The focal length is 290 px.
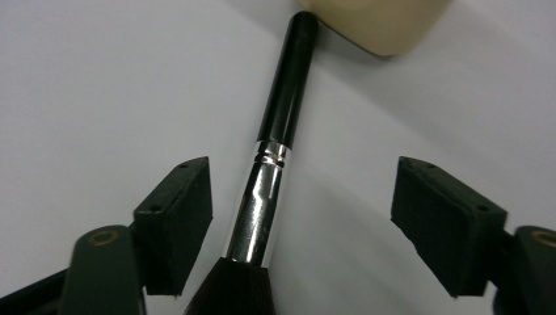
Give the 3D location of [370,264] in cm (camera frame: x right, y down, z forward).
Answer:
(4.0, 4.6, 12.3)

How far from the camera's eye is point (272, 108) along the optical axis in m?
0.13

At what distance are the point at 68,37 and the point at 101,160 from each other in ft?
0.26

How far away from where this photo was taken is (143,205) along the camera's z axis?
0.07 metres

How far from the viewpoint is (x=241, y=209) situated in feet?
0.38

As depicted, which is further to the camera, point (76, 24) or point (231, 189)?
point (76, 24)

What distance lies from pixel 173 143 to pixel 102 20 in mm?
89

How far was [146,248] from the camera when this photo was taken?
0.211ft

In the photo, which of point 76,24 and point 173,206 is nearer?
point 173,206

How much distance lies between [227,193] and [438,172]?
0.282 feet

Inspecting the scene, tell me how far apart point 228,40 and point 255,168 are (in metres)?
0.08

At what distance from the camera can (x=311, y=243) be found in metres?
0.12

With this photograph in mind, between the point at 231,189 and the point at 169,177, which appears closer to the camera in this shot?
the point at 169,177

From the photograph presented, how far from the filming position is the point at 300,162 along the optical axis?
13.7 centimetres

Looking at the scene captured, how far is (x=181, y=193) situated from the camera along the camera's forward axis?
7.2 centimetres

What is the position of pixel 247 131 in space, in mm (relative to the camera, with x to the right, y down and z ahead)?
(-15, -12, 141)

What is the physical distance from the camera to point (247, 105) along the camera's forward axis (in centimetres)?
14.6

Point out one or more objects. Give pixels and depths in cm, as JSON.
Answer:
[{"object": "white table", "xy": [97, 84], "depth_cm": 14.8}, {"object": "makeup brush", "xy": [274, 131], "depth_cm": 12.6}, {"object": "cream cup", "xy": [383, 22], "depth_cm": 12.8}]
